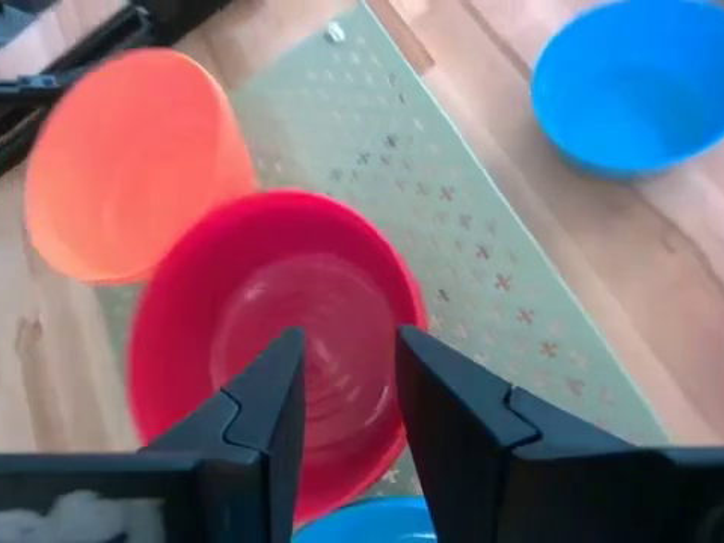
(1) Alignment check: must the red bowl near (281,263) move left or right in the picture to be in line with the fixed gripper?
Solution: Right.
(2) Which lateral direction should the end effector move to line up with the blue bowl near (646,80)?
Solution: Right.
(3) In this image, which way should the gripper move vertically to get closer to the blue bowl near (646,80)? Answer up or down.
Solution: Up.
